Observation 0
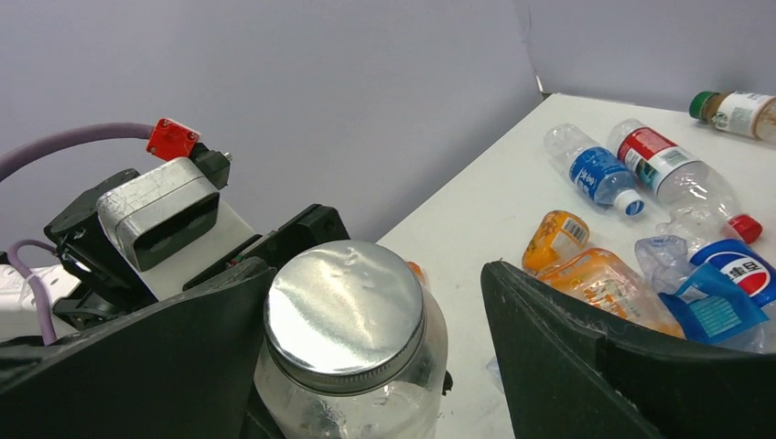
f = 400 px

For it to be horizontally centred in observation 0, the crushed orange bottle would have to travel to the left.
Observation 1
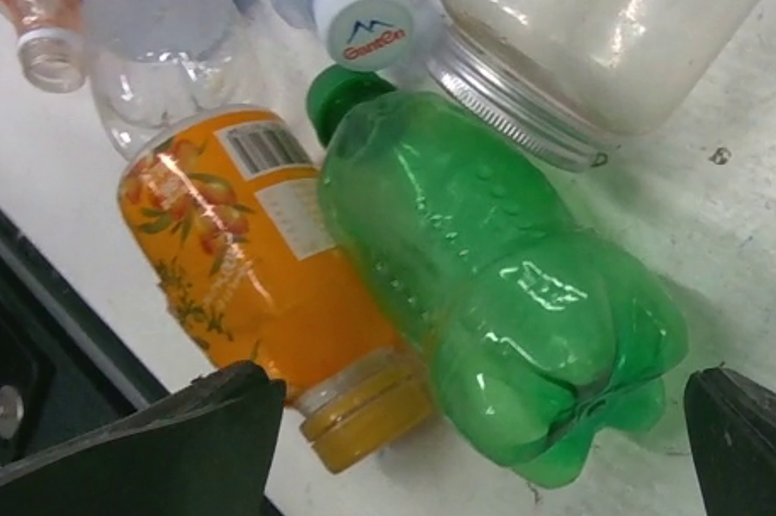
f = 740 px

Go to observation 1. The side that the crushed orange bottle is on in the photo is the left.
